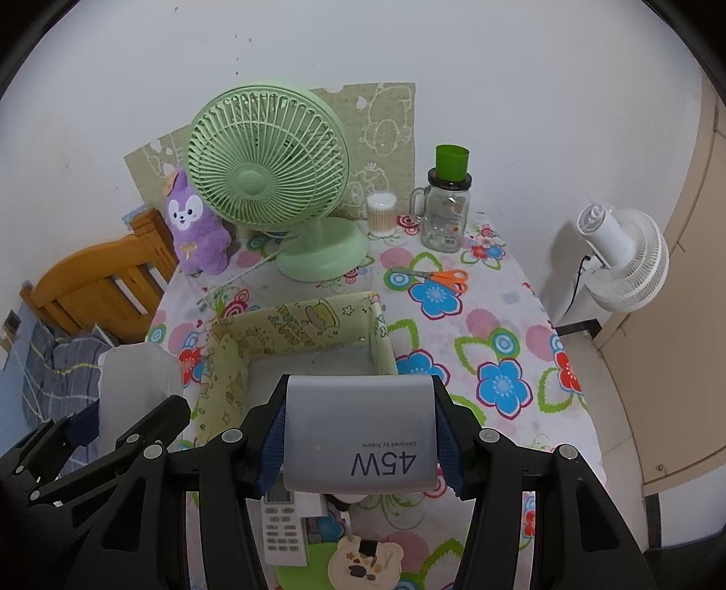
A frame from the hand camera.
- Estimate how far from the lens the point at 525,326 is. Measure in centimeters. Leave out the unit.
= 36.9
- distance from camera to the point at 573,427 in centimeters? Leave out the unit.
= 26.3
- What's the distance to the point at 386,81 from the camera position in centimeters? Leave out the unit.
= 35.8
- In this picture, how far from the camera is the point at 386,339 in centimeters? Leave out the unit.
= 26.9
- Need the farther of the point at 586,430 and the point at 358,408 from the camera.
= point at 586,430
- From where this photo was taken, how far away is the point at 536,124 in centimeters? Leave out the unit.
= 40.3
